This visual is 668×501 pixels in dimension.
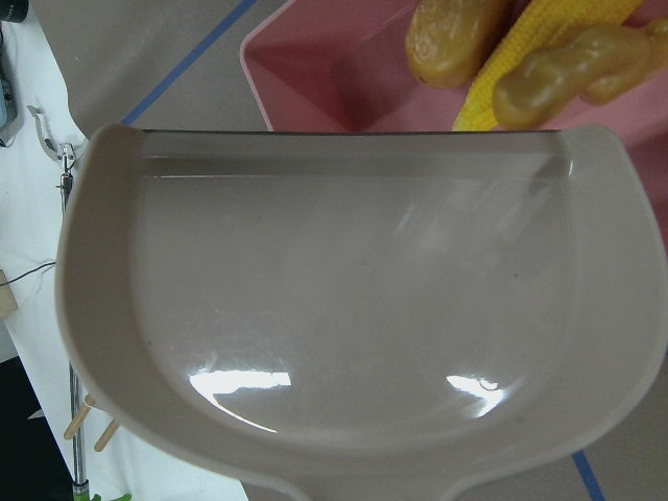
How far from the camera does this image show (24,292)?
1.00 metres

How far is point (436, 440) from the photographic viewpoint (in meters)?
0.19

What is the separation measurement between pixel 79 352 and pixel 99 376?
12 mm

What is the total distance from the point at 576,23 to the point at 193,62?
0.37 meters

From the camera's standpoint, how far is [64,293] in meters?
0.19

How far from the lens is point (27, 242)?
0.96m

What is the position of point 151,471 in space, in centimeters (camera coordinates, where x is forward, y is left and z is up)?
(87.7, 33.0, -39.4)

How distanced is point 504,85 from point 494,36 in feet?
0.29

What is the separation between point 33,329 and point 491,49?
3.451ft

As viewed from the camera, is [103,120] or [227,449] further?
[103,120]

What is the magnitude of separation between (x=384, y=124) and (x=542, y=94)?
0.18 meters

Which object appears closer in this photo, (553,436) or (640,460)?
(553,436)

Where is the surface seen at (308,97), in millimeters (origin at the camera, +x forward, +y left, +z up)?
(386, 21, 124)

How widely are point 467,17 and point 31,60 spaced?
814 mm

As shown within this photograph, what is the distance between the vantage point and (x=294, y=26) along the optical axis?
0.34 meters

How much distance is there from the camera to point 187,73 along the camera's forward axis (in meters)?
0.51

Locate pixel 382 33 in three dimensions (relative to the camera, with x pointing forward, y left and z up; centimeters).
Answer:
(38.7, -3.8, 17.5)

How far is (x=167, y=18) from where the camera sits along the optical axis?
19.91 inches

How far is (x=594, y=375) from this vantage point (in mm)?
188

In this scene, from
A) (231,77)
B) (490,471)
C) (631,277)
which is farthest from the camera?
(231,77)

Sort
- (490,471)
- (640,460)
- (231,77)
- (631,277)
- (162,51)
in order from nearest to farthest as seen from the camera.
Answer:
(490,471), (631,277), (640,460), (231,77), (162,51)

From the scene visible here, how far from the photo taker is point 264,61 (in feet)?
1.16

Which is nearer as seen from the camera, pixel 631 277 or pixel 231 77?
pixel 631 277
